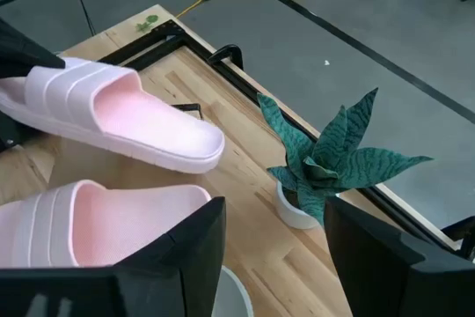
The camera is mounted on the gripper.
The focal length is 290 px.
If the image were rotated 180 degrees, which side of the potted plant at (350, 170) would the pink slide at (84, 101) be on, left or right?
Right
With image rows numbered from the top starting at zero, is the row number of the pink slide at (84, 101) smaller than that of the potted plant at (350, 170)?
Yes
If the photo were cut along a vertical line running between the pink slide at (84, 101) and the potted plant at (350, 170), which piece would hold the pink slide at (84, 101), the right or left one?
Left
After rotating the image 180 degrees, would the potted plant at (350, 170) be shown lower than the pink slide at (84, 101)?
No
